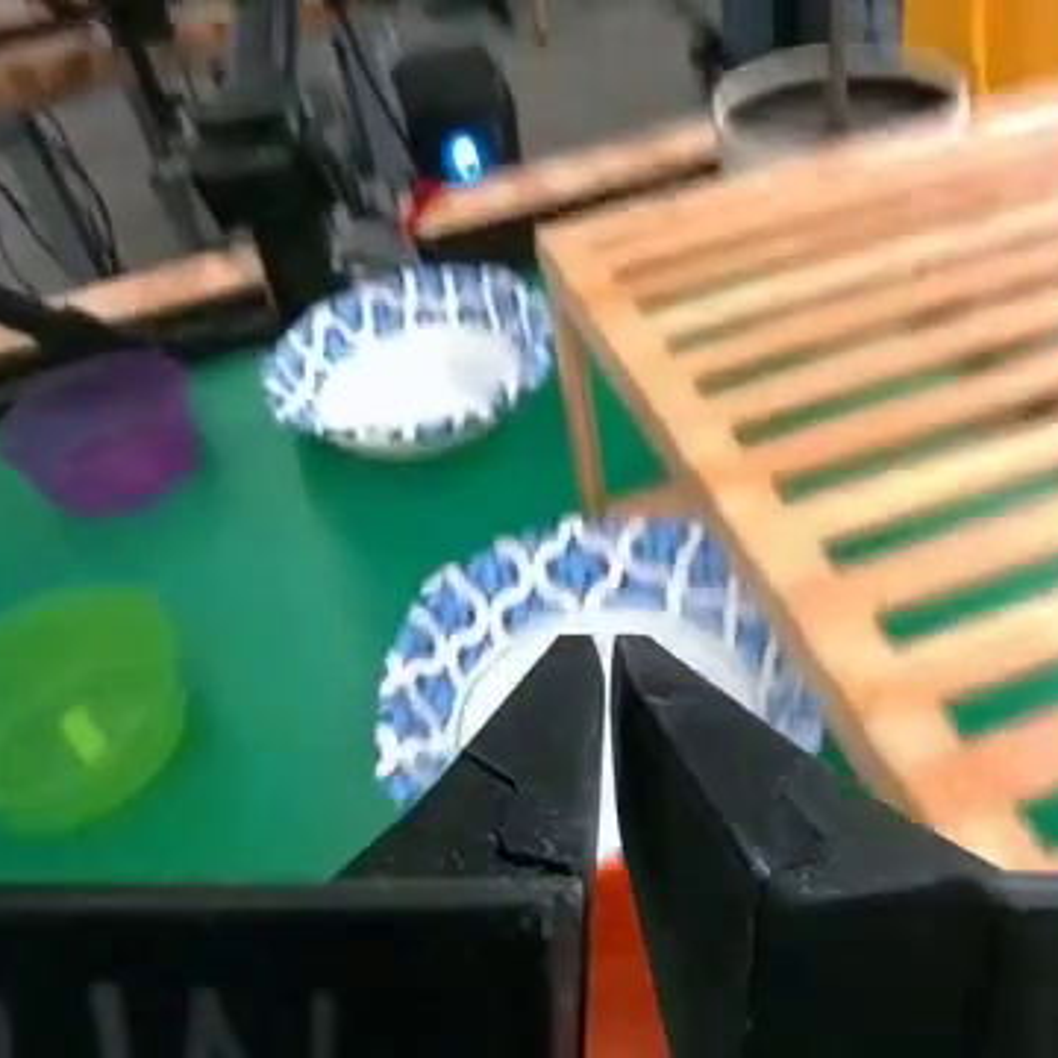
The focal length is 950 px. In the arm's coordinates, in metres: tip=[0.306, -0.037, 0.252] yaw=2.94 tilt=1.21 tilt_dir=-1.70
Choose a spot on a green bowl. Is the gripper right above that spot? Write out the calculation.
Green bowl: pixel (48, 715)
Going straight down, the gripper lands at: (681, 994)
Error right in the image ~ -0.300 m
Error up in the image ~ 0.219 m
Image right, in the arm's axes = (cos(yaw), sin(yaw)) = (cos(2.94), sin(2.94)) = (-0.980, 0.200)
Image up, in the arm's axes = (-sin(yaw), cos(yaw)) = (-0.200, -0.980)
Move = error right * image right + error up * image up = -0.300 * (-0.980, 0.200) + 0.219 * (-0.200, -0.980) = (0.250, -0.275) m
New position = tip + move = (0.306, -0.037) + (0.250, -0.275) = (0.556, -0.312) m
Distance to move = sqrt(0.250**2 + (-0.275)**2) = 0.372 m
Lined up (within 0.02 m)? 0.372 >= 0.02, so no
